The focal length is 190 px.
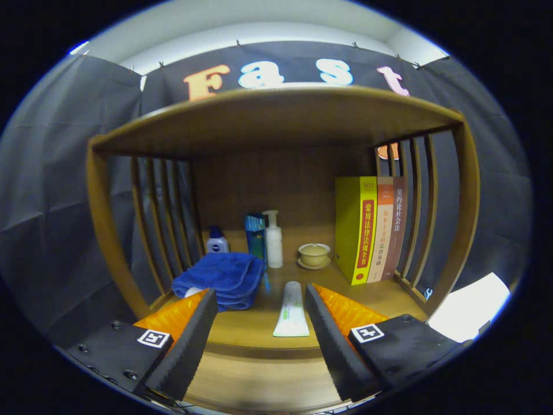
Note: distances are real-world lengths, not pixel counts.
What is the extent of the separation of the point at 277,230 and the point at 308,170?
0.198m

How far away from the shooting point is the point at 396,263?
0.363 m

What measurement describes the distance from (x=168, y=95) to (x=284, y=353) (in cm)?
115.2

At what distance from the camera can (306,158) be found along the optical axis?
48.5 centimetres

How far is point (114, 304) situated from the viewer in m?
0.478

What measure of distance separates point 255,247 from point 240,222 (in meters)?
0.097

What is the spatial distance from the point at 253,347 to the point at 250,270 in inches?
8.18

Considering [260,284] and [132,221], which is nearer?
[260,284]

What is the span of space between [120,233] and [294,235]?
2.350 ft

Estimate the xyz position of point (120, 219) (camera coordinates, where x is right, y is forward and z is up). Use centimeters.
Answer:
(-66.2, 60.4, -5.0)

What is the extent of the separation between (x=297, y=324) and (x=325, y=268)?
239 mm

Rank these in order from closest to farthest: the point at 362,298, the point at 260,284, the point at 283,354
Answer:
the point at 283,354 < the point at 362,298 < the point at 260,284

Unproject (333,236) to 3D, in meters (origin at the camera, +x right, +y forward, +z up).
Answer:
(0.165, 0.523, -0.092)

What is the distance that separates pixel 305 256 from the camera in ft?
1.552

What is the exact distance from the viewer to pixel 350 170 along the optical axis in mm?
486

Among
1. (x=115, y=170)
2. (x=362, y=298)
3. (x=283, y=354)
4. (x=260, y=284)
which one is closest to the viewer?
(x=283, y=354)

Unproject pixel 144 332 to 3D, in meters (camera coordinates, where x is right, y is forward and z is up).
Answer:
(-0.063, 0.054, -0.070)

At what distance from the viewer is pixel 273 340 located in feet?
0.767

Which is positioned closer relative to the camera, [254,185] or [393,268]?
[393,268]

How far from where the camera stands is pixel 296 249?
0.537m

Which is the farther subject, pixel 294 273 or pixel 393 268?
pixel 294 273

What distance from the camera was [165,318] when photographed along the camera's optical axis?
79 mm

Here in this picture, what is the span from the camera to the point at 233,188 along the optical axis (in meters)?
0.510
